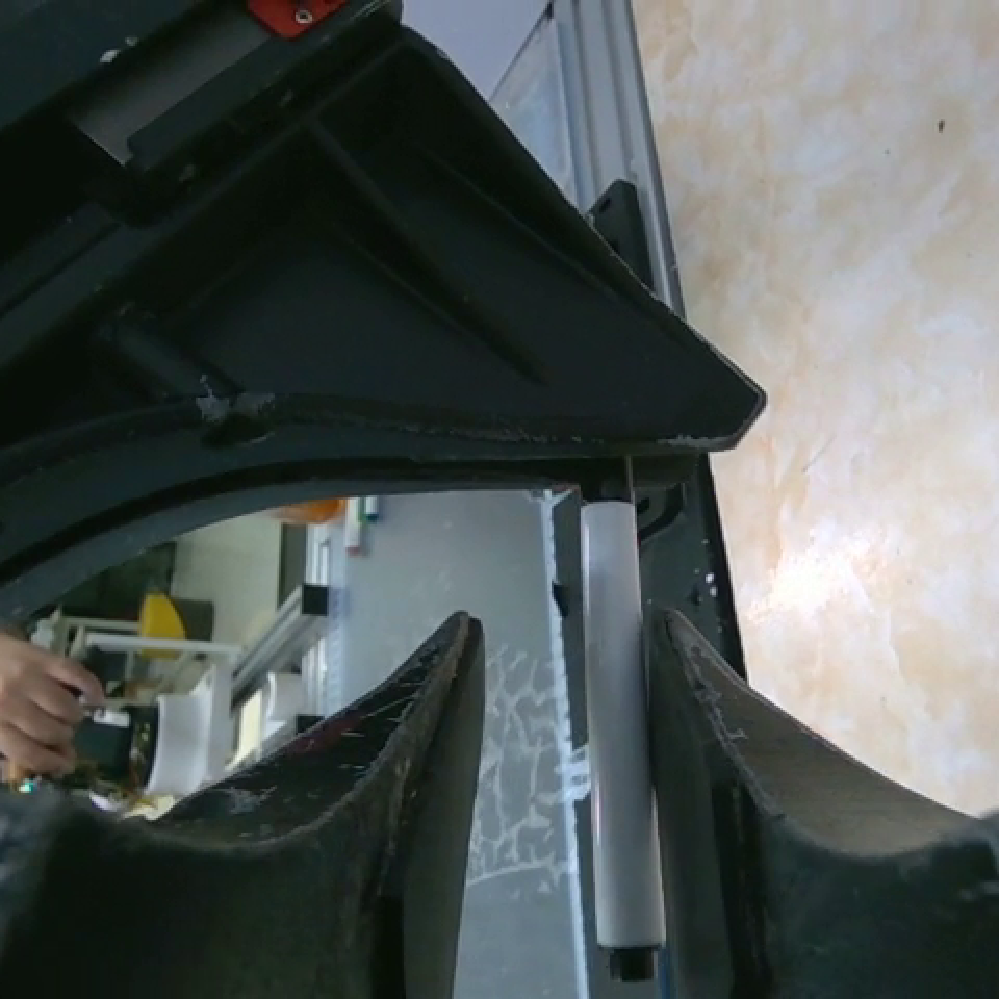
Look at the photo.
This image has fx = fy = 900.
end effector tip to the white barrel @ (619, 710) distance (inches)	0.7
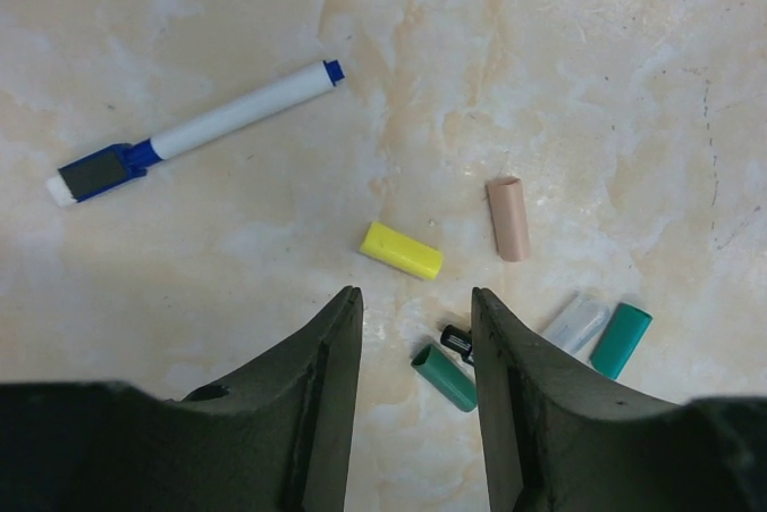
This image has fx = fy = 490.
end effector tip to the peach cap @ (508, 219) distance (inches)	2.2
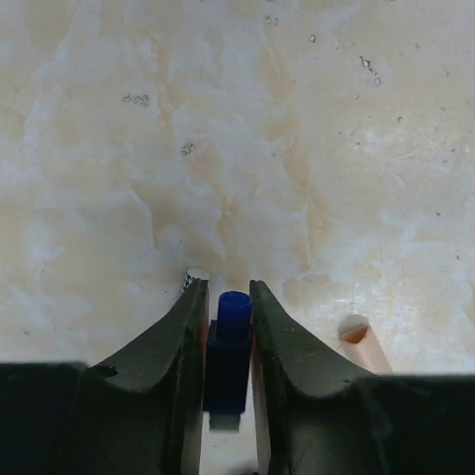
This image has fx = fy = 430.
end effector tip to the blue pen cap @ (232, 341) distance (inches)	1.4
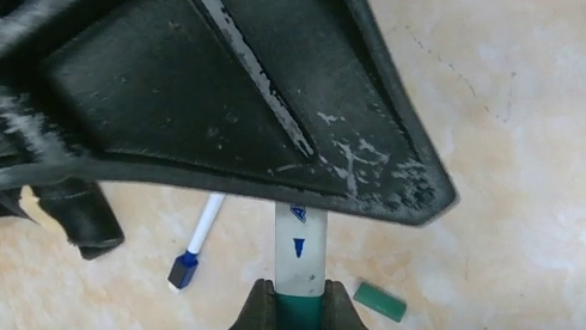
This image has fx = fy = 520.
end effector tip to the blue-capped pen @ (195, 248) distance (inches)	8.9
